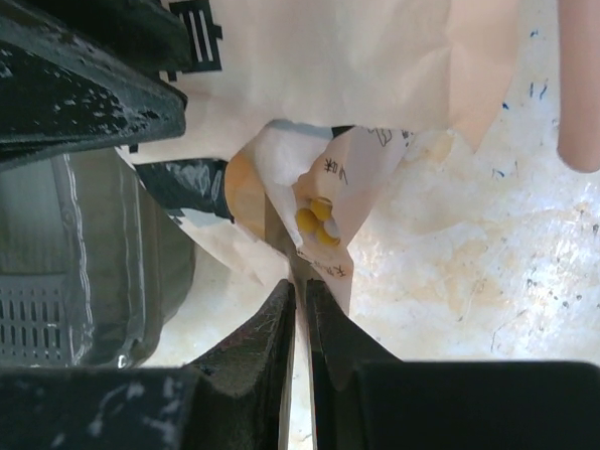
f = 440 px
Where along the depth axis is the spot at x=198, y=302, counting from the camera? 31.1 centimetres
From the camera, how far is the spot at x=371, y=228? 25.5 centimetres
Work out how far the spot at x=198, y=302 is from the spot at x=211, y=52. 22.4 centimetres
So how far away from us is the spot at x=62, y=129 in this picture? 9.9 centimetres
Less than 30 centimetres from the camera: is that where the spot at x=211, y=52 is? yes
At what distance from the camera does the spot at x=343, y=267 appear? 14.9 centimetres
